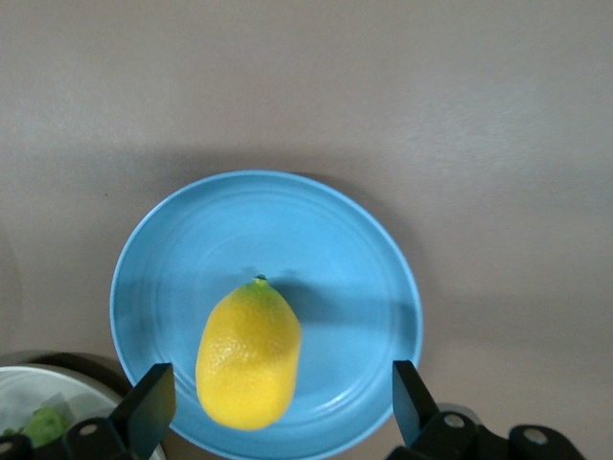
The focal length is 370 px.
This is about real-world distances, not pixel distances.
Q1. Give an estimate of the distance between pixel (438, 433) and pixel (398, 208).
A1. approx. 15.5 centimetres

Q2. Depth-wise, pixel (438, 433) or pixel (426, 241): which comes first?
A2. pixel (438, 433)

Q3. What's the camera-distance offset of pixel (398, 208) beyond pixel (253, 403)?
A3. approx. 3.6 centimetres

